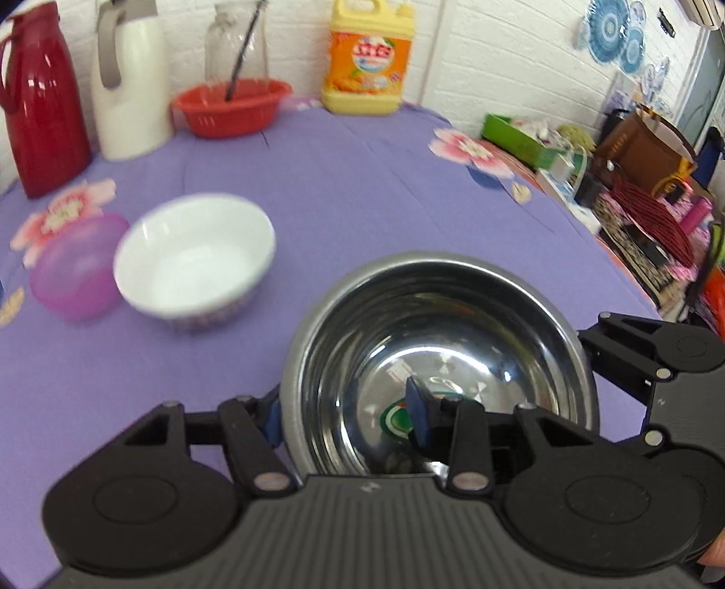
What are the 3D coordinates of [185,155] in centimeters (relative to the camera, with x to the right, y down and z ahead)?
(-25.2, -19.6, 37.1)

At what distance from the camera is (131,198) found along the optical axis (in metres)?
0.296

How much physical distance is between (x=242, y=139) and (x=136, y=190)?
0.570ft

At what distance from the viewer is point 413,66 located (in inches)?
23.63

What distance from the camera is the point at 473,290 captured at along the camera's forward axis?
16.7 cm

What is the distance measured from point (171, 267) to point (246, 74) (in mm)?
343

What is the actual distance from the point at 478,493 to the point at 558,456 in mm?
22

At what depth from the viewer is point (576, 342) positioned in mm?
139

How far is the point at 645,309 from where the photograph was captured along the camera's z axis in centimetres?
30.9

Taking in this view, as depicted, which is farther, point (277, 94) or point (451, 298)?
point (277, 94)

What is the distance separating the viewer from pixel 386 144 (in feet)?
1.488

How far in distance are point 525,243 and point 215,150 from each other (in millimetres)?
406

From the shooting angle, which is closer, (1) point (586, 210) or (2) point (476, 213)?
(2) point (476, 213)

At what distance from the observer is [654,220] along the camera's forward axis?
0.682m

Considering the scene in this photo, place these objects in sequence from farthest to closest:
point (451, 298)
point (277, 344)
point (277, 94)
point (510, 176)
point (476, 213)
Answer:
point (510, 176), point (277, 94), point (476, 213), point (277, 344), point (451, 298)

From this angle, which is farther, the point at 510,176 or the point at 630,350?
the point at 510,176

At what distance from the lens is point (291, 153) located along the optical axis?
39.7 centimetres

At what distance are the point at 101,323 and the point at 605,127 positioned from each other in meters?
1.565

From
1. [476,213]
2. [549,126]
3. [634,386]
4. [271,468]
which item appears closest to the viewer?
[271,468]

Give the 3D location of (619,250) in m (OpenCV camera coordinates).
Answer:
(0.506, -0.106, 0.558)

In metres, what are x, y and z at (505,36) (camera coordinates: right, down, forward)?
(0.326, -0.656, 0.596)

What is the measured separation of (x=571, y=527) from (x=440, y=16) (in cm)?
80.5

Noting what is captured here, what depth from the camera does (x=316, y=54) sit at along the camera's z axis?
504mm
